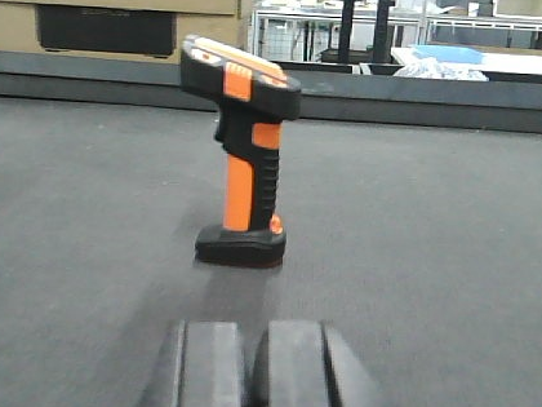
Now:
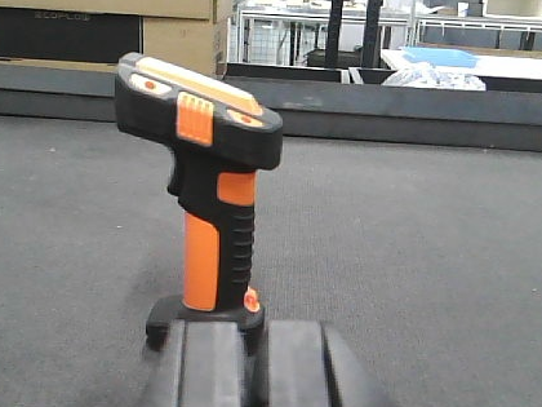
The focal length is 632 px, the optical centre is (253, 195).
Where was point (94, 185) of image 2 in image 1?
[140, 153]
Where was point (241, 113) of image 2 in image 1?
[272, 77]
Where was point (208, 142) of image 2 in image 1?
[247, 98]
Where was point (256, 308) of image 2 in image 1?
[279, 230]
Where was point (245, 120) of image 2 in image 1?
[274, 83]
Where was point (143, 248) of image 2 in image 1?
[186, 198]
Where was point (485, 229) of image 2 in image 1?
[469, 189]
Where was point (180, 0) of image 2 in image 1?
out of view
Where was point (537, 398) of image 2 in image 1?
[491, 295]
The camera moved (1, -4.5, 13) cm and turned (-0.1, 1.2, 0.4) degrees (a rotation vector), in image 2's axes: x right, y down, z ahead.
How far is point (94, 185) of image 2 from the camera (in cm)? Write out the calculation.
Match in image 1: (140, 153)
Lens distortion: small
Without the rotation = (140, 153) rotated by (0.1, -1.2, -0.4) degrees = (126, 153)
Disparity in x = 126 - 94 = 32 px
Pixels from centre = 126 - 253 = -127 px
Depth = (focal length * move right - pixels from centre * move ahead) / disparity = (632 * 1 - (-127) * 13) / 32 = (632 - (-1651)) / 32 = 2283 / 32 = 71.3 cm
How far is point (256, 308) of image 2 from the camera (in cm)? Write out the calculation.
Match in image 1: (279, 230)
Lens distortion: small
Without the rotation = (279, 230) rotated by (0.1, -1.2, -0.4) degrees = (266, 229)
Disparity in y = 229 - 308 = -79 px
Pixels from centre = 229 - 195 = 34 px
Depth = (focal length * move down - pixels from centre * move ahead) / disparity = (632 * (-4.5) - 34 * 13) / (-79) = (-2844 - 442) / (-79) = -3286 / (-79) = 41.6 cm
